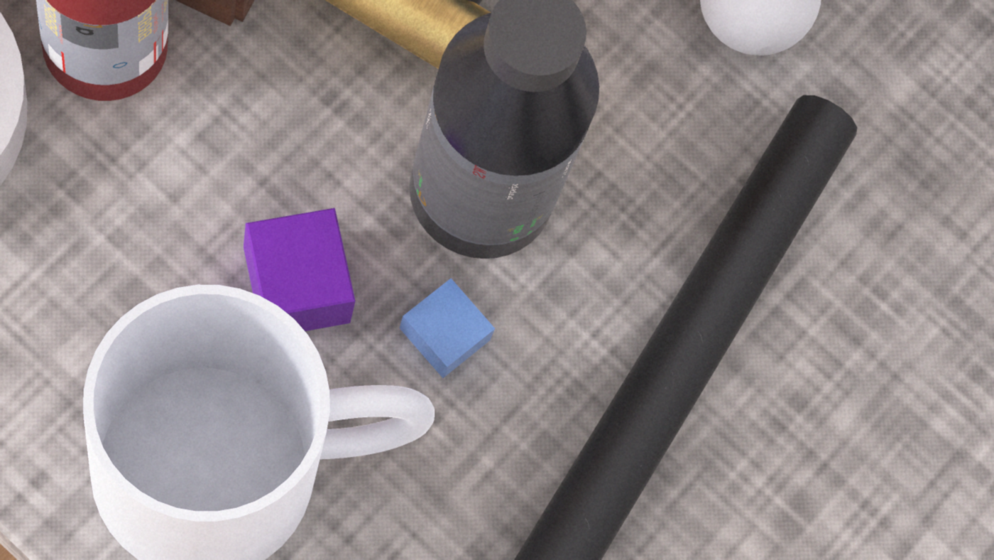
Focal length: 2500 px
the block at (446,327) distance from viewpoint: 85.8 cm
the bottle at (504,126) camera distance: 78.2 cm
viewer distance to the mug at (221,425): 84.8 cm
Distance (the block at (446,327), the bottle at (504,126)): 10.2 cm
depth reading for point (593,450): 84.4 cm
